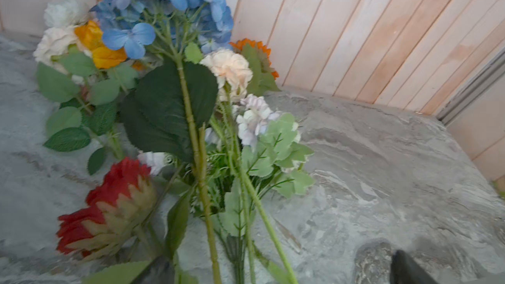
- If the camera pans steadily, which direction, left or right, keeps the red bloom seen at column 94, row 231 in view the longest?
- left
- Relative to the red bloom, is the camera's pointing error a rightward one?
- yes
